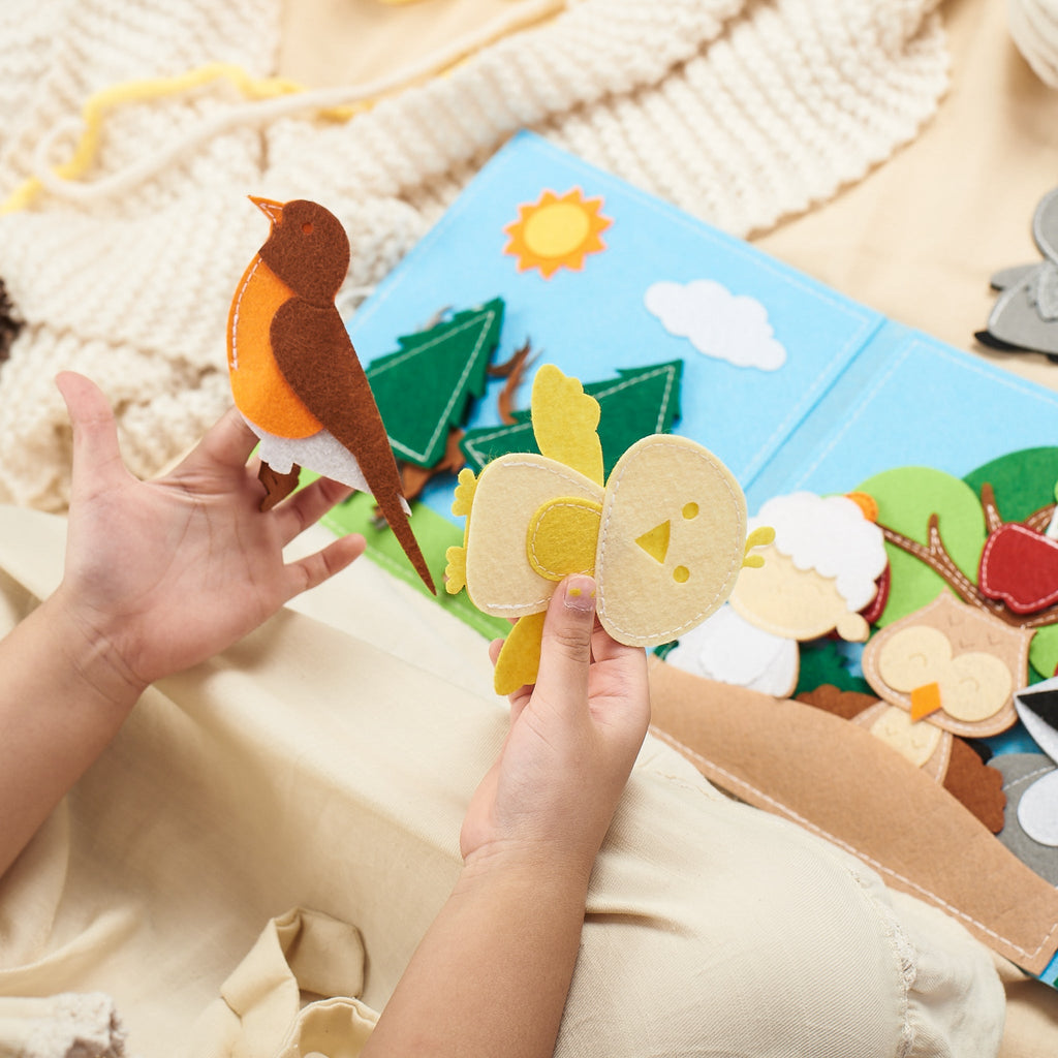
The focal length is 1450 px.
Question: Whats the length of the brown felt bird at pixel [310, 367]
Answer: 13.3 cm

Question: How far away does the brown felt bird at pixel [310, 367] sit from the point where this was shot?
Answer: 44.8 cm

